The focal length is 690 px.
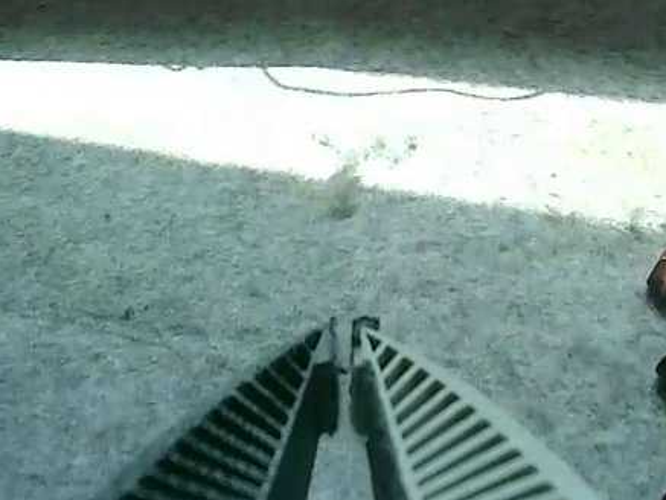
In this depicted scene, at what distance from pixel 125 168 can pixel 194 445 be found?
240 mm

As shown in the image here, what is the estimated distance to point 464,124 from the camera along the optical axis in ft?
1.070

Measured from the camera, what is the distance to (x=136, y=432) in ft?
0.758

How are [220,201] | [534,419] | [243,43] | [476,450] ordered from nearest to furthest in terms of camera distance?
[476,450]
[534,419]
[220,201]
[243,43]

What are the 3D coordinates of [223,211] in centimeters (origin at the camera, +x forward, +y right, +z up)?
(29.5, -4.7, 1.7)

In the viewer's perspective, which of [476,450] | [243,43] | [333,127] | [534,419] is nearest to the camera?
[476,450]

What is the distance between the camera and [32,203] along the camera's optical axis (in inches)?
12.01

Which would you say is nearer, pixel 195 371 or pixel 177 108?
pixel 195 371

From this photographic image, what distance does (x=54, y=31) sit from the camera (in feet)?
1.300

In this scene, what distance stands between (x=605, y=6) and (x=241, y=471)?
0.383 m

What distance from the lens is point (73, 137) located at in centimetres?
33.3

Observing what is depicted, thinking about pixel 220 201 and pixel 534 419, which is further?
pixel 220 201

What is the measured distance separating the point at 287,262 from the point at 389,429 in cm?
17.4

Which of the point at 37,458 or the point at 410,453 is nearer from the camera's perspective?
the point at 410,453

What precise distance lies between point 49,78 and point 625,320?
0.995ft

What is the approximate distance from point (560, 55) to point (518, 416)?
218 mm

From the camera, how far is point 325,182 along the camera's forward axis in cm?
30.4

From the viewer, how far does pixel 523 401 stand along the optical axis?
0.750ft

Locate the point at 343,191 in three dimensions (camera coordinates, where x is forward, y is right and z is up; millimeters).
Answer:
(300, 5, 26)

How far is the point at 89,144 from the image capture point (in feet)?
1.082

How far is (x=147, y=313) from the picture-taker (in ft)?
0.860

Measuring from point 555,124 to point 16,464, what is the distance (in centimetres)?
26.1

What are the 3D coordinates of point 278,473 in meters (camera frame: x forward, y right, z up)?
(0.096, -0.007, -0.031)
